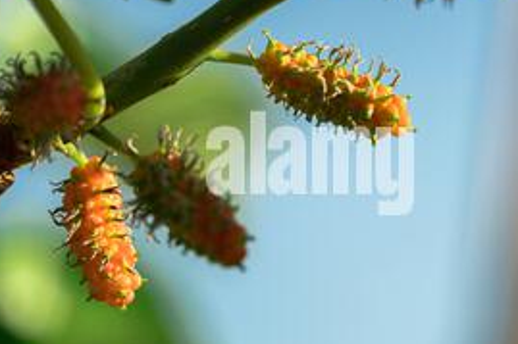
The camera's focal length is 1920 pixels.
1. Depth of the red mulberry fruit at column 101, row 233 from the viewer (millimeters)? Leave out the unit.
296
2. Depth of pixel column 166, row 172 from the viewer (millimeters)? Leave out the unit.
285
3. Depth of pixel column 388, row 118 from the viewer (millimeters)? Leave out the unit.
309
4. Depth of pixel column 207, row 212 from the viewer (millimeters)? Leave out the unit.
277
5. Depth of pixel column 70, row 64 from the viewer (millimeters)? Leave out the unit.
282
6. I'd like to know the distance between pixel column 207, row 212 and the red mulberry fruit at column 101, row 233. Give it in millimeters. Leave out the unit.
26
